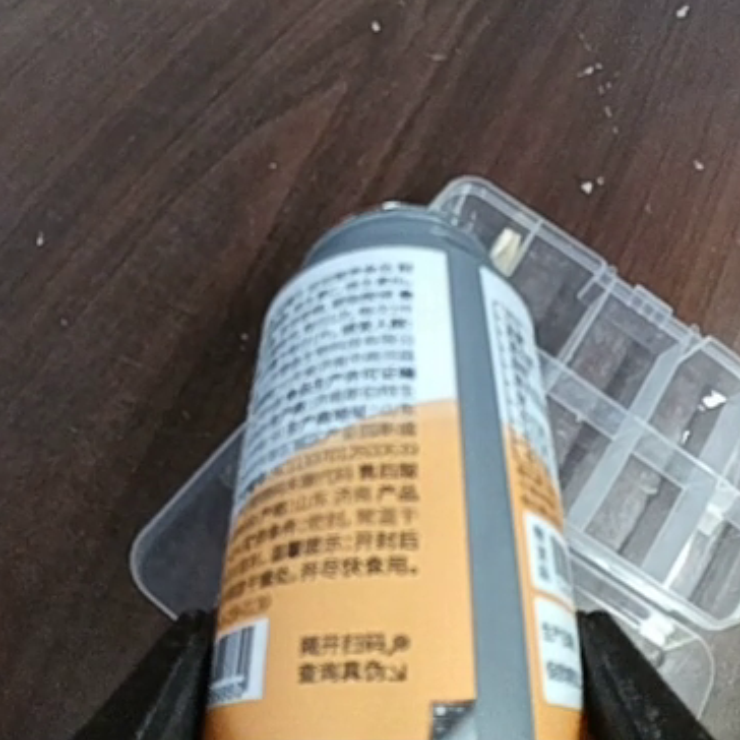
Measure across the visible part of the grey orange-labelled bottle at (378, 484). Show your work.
True size: about 4.5 cm
Edge pixels: (236, 484), (556, 484)
Size in pixels = 556 - 236 = 320 px
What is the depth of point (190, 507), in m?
0.161
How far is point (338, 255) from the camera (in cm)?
11.6
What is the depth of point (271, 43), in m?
0.217
